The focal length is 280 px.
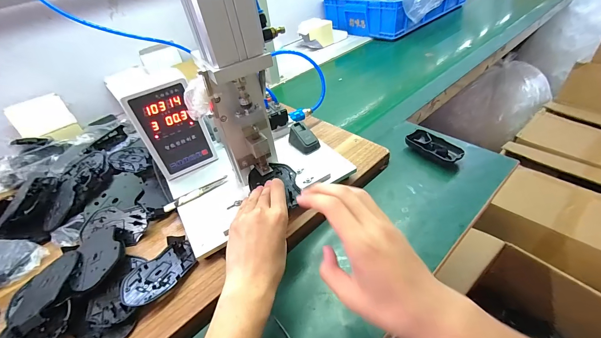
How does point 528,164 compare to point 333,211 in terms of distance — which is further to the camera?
point 528,164

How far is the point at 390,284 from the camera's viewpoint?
226 millimetres

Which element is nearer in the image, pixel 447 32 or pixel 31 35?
pixel 31 35

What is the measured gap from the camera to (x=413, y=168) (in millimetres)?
557

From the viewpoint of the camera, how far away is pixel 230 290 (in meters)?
0.299

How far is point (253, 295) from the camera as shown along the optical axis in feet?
0.968

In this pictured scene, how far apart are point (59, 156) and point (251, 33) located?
63.1 cm

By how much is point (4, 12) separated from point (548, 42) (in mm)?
2101

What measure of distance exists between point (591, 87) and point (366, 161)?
1.226 metres

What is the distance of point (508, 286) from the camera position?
832 mm

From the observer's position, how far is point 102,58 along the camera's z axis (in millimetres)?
950

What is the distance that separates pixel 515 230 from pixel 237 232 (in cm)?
90.9

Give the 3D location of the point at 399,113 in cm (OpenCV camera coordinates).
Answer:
(24.8, -14.0, 70.1)

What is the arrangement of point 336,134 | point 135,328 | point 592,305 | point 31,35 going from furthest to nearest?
point 31,35
point 592,305
point 336,134
point 135,328

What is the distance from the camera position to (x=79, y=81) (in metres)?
0.916

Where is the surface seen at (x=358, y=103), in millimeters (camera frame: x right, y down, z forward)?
(250, -279, 1191)

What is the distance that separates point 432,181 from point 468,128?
895 millimetres

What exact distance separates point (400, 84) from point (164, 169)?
0.904 meters

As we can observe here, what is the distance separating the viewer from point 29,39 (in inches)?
31.59

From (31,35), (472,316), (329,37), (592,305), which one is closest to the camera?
(472,316)

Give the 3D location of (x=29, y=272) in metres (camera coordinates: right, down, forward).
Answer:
(-0.432, 0.164, 0.444)

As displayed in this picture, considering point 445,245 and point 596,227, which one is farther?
point 596,227

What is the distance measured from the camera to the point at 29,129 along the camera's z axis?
0.726 meters
